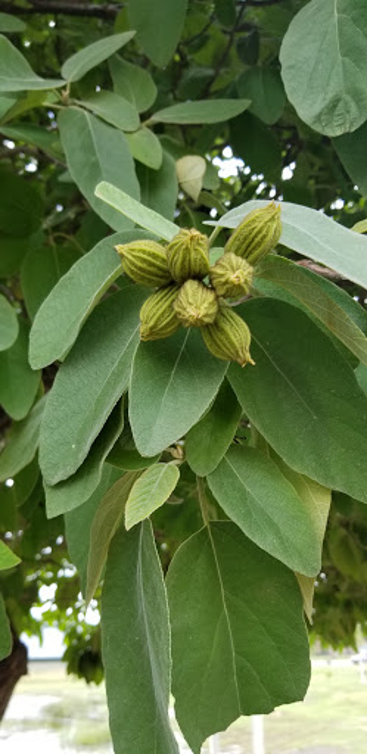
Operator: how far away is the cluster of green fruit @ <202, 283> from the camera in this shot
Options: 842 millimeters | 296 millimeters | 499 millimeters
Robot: 499 millimeters
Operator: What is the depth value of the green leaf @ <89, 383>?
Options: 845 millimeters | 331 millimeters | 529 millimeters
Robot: 529 millimeters
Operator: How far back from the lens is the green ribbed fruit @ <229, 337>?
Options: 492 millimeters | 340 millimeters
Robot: 492 millimeters
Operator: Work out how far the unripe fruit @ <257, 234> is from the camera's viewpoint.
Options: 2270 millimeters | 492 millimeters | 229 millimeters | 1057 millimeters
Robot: 492 millimeters
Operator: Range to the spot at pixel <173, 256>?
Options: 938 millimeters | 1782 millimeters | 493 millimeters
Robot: 493 millimeters
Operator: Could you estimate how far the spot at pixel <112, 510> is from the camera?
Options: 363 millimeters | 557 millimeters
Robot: 557 millimeters
